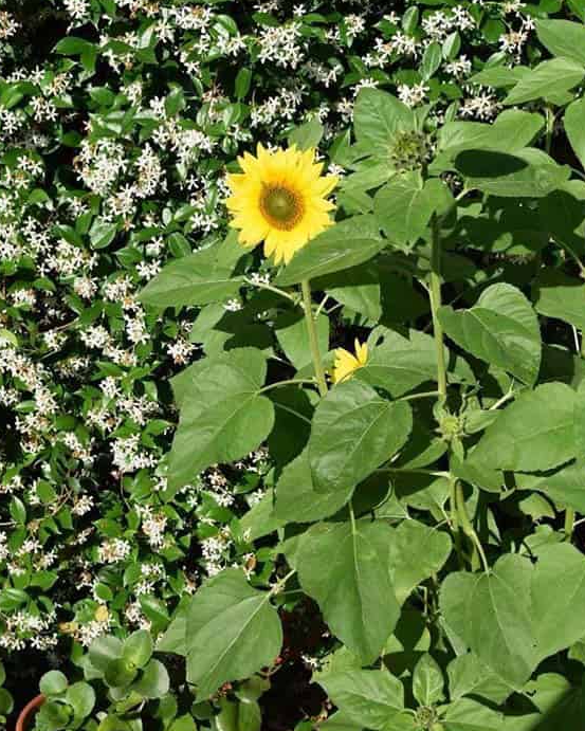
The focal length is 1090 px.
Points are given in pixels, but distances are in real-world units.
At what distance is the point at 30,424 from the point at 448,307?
60.4 inches

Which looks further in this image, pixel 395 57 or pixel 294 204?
pixel 395 57

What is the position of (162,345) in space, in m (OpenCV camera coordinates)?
(-0.35, -0.05, 2.94)

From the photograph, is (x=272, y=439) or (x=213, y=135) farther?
(x=213, y=135)

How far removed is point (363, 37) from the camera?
2.94 meters

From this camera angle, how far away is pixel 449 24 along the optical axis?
2901mm

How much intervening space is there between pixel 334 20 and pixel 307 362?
3.97 feet

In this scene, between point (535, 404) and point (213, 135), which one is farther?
point (213, 135)

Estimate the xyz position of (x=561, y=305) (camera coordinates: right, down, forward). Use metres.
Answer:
(0.47, -0.10, 1.91)

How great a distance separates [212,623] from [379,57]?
66.5 inches

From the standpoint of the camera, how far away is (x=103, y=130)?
2.78 m

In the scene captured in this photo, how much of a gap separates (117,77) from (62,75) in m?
0.15

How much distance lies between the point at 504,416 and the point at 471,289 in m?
0.41

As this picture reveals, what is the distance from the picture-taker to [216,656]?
1821 mm

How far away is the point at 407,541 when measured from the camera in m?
1.84

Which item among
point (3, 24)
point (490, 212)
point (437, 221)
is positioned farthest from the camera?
point (3, 24)

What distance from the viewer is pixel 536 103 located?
2675 millimetres

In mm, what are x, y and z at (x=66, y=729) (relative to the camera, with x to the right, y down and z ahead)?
(-532, 856, 2532)

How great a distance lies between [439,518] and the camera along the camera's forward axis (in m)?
1.97

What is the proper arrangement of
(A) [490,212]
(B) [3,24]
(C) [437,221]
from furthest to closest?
(B) [3,24] > (A) [490,212] > (C) [437,221]

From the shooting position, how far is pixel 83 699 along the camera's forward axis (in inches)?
99.5

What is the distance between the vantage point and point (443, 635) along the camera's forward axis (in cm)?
212

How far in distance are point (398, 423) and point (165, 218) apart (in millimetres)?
1384
